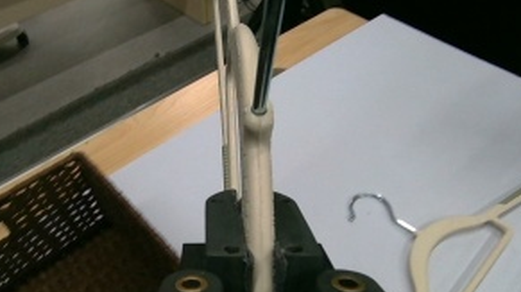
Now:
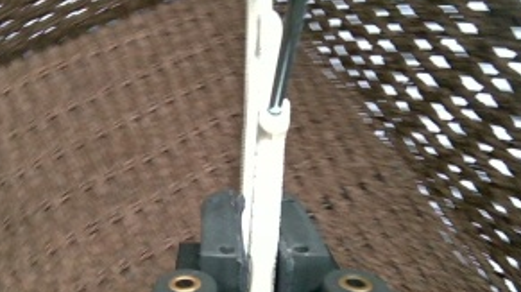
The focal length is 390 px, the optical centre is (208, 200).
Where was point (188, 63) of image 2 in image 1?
out of view
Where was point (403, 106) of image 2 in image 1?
out of view
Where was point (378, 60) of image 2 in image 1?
hidden
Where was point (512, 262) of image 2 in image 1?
out of view
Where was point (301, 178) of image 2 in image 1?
out of view
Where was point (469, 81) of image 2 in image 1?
out of view
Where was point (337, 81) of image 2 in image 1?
hidden
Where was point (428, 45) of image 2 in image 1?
hidden
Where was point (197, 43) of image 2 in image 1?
[81, 283]
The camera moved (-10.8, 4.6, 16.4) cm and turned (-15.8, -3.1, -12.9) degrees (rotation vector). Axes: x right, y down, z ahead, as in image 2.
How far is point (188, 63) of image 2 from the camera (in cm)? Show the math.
Same point in image 1: out of view, so can't triangulate
Depth ≈ 24.9 cm
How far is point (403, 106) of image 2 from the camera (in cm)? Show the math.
Same point in image 1: out of view, so can't triangulate
Depth ≈ 20.9 cm
